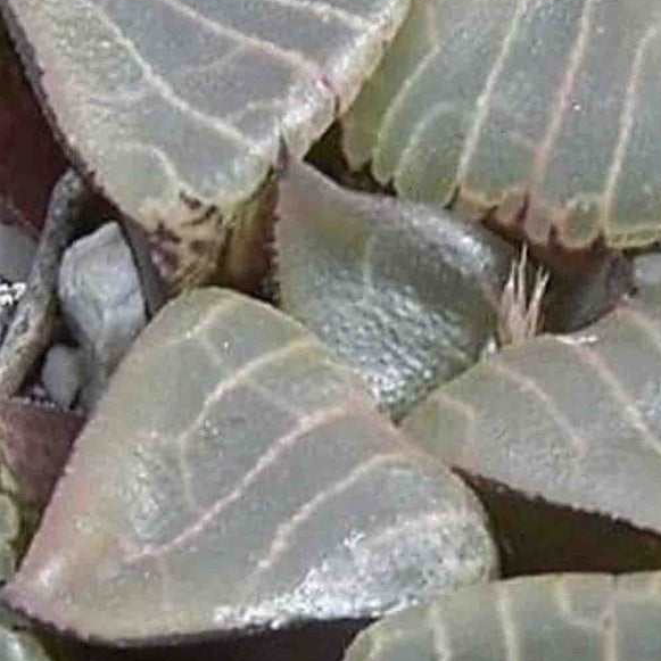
1. Give the depth of the triangular leaf at [241, 497] relative to the camera. Use cm.
17.2
